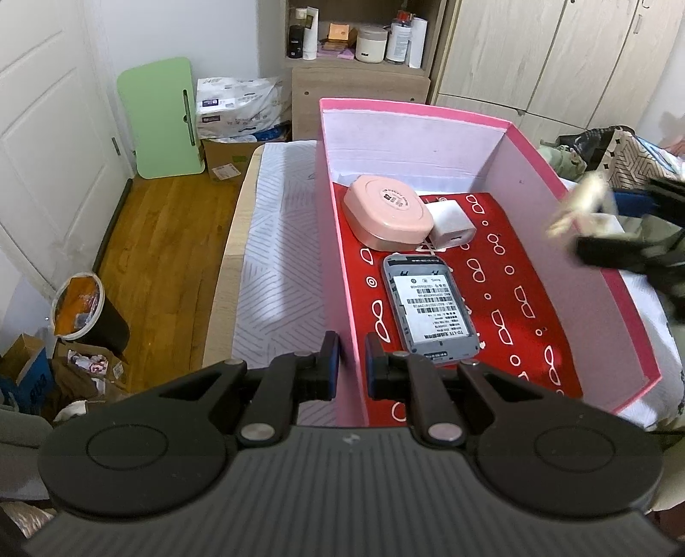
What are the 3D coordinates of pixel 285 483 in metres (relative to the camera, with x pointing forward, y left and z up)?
(0.047, 0.011, -0.038)

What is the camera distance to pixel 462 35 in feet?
2.447

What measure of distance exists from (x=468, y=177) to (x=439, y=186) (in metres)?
0.037

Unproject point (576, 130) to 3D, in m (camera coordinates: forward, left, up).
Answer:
(1.013, -0.971, 0.580)

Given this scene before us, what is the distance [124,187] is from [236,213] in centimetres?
137.1

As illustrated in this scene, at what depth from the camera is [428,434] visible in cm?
5.9

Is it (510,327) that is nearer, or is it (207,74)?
(510,327)

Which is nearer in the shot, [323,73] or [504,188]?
[504,188]

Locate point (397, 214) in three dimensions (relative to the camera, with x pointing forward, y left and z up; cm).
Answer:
(26.7, -4.2, 4.4)

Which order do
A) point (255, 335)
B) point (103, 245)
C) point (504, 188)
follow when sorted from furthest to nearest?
point (103, 245) > point (504, 188) > point (255, 335)

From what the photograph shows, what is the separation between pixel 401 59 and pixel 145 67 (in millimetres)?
1029

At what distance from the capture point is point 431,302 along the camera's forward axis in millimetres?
244

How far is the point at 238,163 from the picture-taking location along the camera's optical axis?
1.235 m

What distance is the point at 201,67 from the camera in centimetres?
105.4

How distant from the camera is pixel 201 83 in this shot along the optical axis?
0.957 metres

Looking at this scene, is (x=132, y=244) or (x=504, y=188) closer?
(x=504, y=188)

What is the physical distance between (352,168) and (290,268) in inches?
4.92

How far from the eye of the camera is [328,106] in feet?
0.885

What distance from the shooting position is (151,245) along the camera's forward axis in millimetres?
1117

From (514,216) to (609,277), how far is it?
14.0 centimetres

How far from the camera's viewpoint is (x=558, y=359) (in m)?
0.223

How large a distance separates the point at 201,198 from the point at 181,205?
9.3 cm

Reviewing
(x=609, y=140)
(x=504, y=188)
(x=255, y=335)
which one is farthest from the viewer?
(x=609, y=140)
